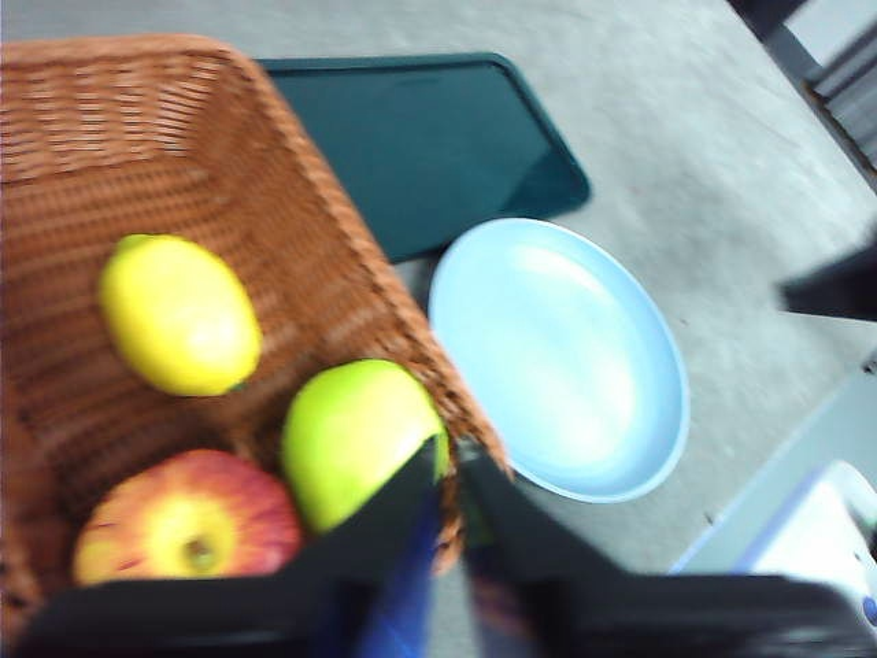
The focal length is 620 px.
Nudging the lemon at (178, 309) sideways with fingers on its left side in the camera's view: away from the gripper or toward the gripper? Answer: Toward the gripper.
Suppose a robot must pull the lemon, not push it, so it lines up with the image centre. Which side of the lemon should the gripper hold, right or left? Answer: Right.
